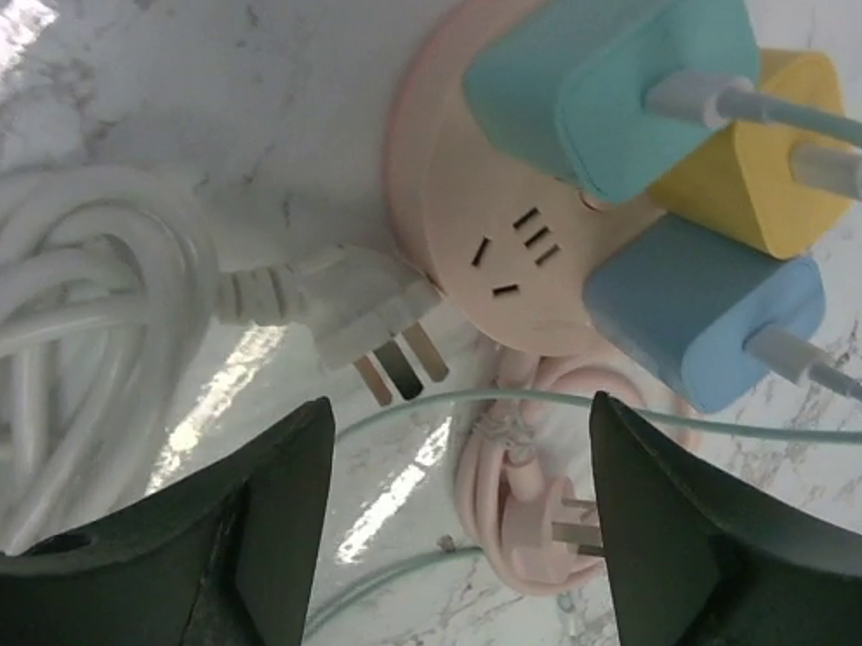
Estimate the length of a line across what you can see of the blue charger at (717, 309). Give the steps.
Physical size ≈ 4.8 cm
Opposite edges: (648, 227), (768, 369)
Size in pixels = √((768 − 648)² + (369 − 227)²) = 186 px
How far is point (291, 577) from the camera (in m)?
0.113
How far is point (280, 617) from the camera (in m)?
0.107
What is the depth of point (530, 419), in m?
0.240
